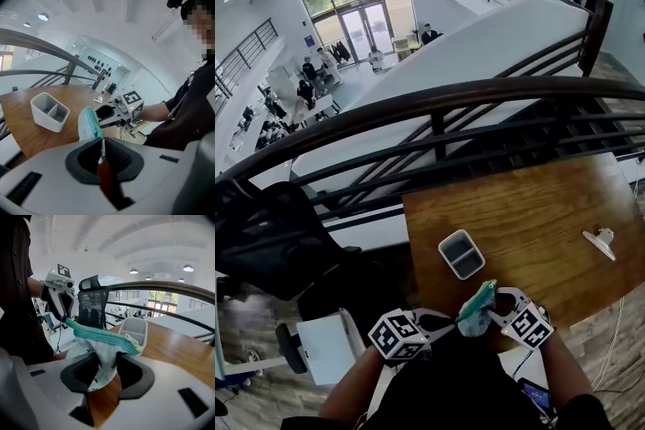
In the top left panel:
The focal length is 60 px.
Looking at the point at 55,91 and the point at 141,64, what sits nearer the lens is the point at 55,91.
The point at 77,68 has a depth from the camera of twelve feet.
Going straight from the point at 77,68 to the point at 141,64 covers thirteen feet.
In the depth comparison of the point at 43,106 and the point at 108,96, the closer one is the point at 43,106.
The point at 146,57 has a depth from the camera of five feet.
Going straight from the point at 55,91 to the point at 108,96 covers fifteen feet.
